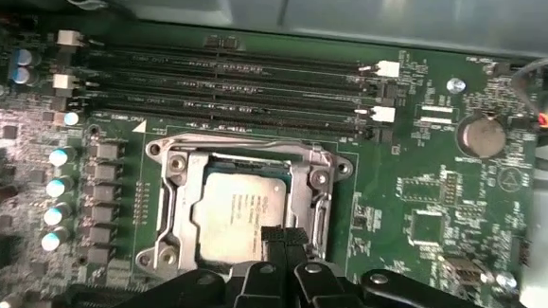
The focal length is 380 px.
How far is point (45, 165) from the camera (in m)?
0.192
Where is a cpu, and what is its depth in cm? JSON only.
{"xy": [238, 213], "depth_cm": 18.3}
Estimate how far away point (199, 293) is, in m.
0.105
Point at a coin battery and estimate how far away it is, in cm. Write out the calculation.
Pixel: (481, 135)
Opposite edges: (461, 137), (504, 137)
Size in pixels = 504 - 461 = 43 px
True size ≈ 2.2 cm
Depth = focal length × true size / size in pixels = 380 × 2.2 / 43 = 19.4 cm
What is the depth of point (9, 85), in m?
0.192
